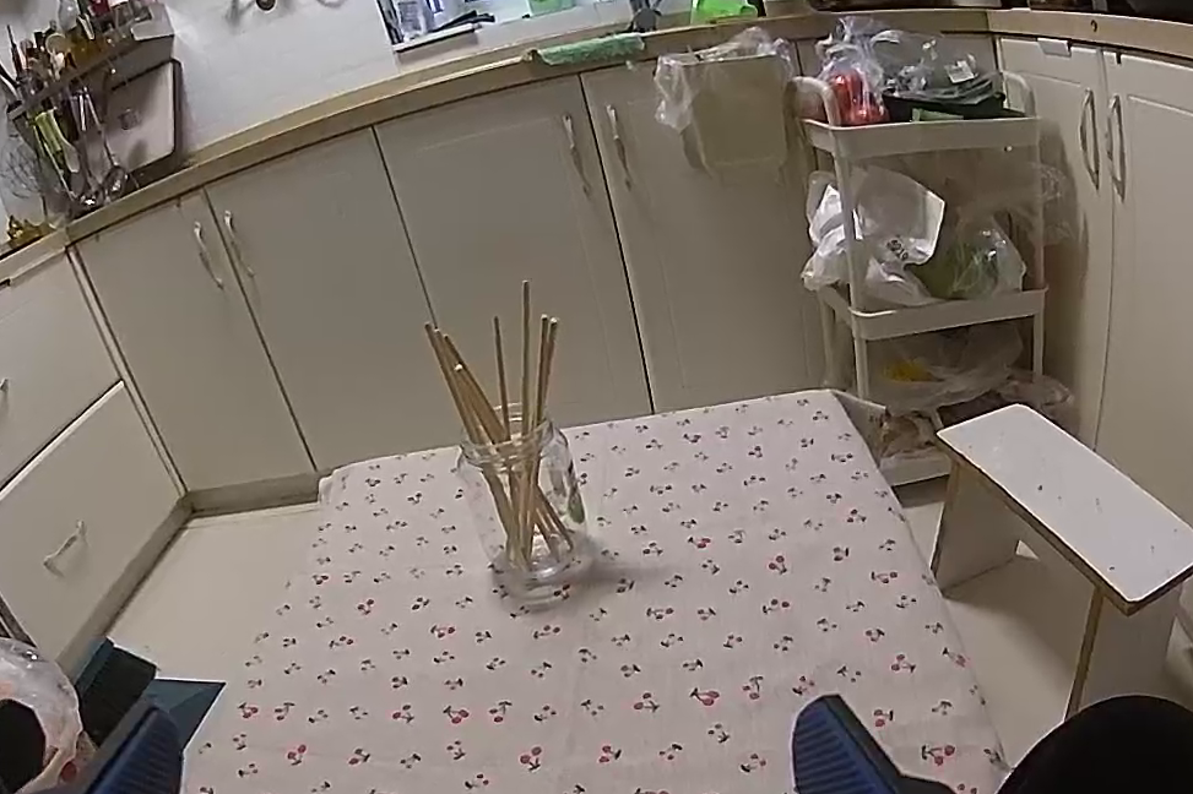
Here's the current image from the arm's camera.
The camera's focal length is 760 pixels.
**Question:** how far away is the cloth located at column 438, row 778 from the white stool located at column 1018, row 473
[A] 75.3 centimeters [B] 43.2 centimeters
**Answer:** A

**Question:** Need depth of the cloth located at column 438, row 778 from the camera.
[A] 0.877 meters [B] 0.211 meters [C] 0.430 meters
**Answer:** C

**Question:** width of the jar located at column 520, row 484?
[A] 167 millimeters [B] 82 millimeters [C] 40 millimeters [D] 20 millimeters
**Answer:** B

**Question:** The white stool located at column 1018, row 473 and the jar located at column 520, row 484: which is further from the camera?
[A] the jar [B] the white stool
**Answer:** B

